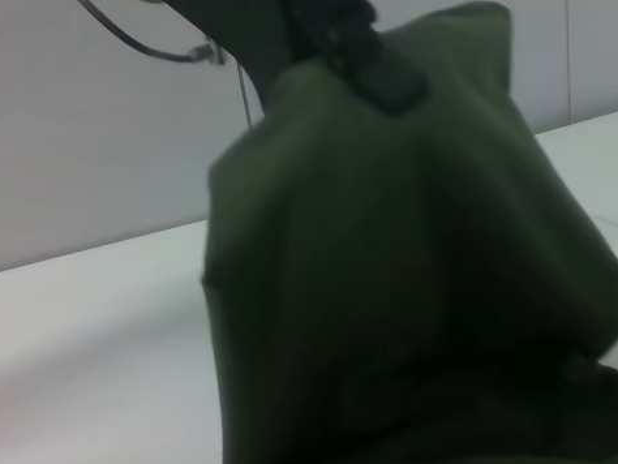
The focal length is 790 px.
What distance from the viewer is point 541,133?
0.890 metres

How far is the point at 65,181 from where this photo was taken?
2.428ft

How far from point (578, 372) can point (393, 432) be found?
104 millimetres

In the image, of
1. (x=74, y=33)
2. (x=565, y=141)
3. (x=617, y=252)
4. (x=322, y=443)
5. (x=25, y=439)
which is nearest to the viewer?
(x=322, y=443)

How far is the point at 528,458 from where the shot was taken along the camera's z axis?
1.151 ft

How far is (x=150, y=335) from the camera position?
1.840 ft

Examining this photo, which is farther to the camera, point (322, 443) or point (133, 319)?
point (133, 319)

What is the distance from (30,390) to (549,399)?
0.321m

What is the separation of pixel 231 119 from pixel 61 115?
0.503 feet

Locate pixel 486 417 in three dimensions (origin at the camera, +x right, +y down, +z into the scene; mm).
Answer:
(87, 91, 382)

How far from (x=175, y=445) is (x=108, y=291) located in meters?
0.247

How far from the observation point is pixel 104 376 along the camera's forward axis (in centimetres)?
51.5

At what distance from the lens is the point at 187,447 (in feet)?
1.390

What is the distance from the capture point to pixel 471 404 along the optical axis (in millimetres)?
393

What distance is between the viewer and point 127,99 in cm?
73.8

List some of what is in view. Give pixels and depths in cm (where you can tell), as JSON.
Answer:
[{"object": "raised cloth", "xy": [426, 319]}, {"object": "pale wall", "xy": [63, 162], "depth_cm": 73.4}]

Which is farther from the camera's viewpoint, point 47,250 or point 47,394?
point 47,250

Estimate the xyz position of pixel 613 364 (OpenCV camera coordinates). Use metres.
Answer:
(0.165, 0.072, 0.421)
